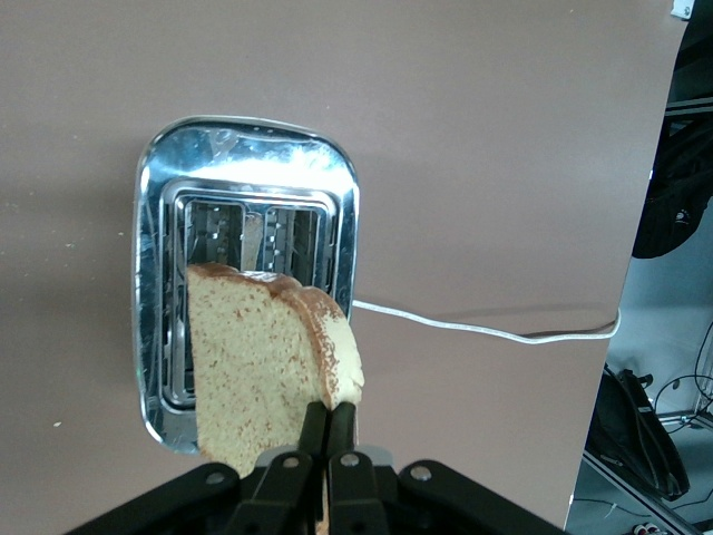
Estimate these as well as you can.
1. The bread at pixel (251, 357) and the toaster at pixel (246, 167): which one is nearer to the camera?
the bread
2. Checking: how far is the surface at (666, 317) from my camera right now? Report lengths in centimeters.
164.3 cm
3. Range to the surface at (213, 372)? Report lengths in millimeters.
211 mm
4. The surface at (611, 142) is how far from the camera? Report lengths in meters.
0.588 m
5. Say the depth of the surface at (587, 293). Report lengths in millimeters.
637 mm
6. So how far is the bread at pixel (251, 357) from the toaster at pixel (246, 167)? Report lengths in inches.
5.7 in
